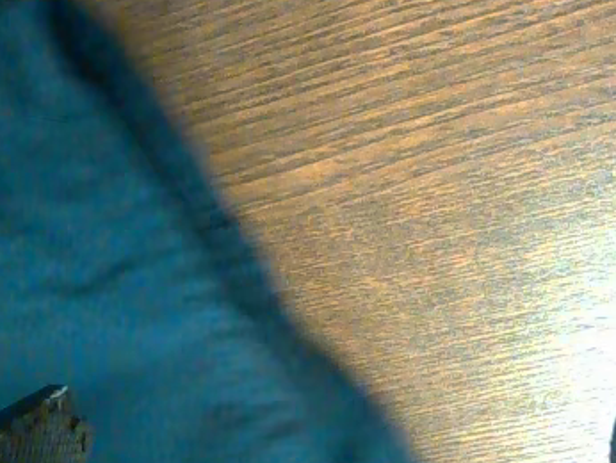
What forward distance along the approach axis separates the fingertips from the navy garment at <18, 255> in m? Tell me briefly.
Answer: The navy garment at <18, 255> is 0.089 m ahead.
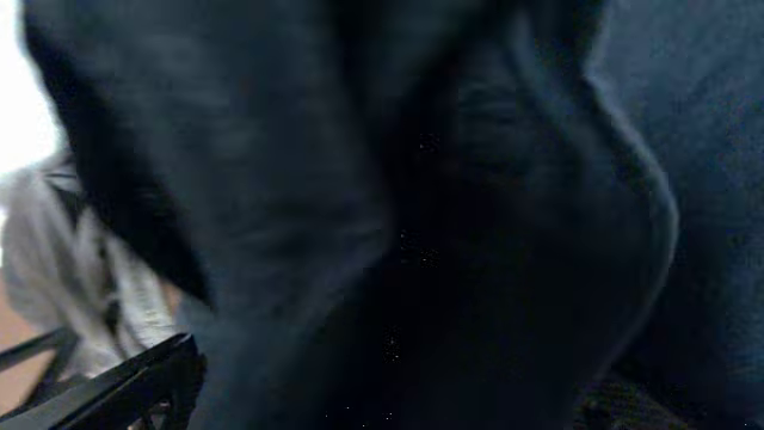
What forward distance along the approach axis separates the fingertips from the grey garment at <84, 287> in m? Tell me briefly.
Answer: The grey garment at <84, 287> is 0.188 m ahead.
